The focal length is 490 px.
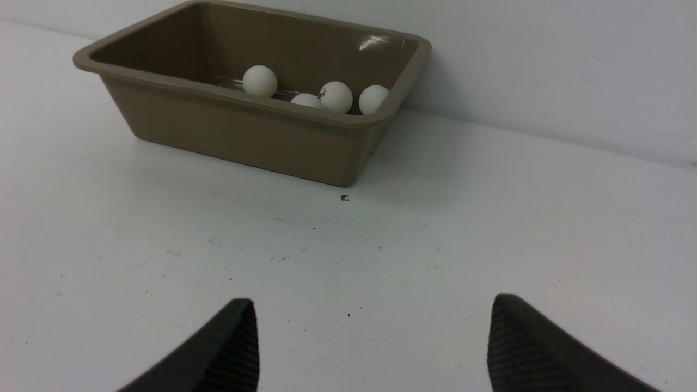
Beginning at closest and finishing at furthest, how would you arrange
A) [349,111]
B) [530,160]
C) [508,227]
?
[508,227]
[530,160]
[349,111]

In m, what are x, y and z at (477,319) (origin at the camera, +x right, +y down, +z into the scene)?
(0.087, 0.084, 0.364)

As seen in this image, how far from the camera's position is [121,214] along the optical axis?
427 millimetres

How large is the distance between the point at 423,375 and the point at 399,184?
0.695 feet

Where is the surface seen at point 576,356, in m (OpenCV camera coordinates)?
(0.038, 0.027, 0.086)

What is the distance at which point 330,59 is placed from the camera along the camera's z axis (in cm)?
59.5

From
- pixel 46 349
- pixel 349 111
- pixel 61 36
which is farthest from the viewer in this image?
pixel 61 36

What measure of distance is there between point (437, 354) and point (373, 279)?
78mm

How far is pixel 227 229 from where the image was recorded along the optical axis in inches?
16.55

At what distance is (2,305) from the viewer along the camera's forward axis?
343 millimetres

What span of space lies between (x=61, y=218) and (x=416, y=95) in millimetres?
407

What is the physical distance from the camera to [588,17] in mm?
508

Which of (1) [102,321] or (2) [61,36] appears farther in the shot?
(2) [61,36]

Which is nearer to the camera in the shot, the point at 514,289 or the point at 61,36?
the point at 514,289

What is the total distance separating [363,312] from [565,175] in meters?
0.291

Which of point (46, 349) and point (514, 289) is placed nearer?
point (46, 349)

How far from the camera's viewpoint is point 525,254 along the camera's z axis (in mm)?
423

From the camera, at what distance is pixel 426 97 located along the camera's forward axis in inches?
24.17

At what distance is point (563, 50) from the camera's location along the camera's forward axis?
1.750ft

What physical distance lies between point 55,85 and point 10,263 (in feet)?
1.029

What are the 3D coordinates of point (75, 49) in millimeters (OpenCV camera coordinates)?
(-395, -217, 691)

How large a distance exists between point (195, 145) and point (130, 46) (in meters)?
0.136

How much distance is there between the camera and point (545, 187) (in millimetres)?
504
